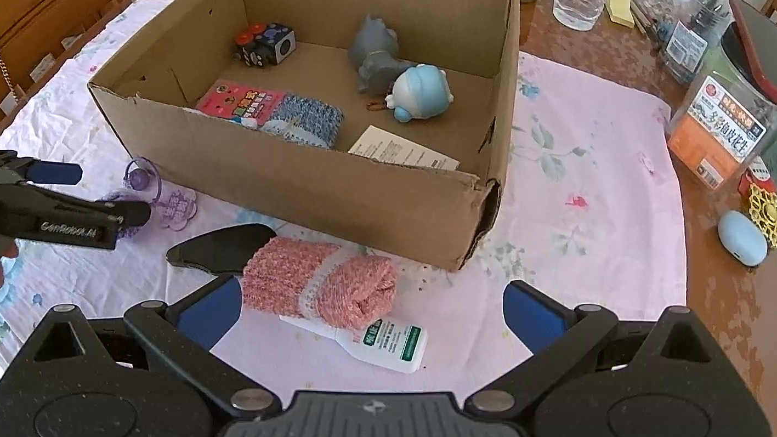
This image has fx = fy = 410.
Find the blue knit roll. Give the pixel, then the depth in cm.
<308, 121>, 30 centimetres
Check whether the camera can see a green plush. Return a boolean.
false
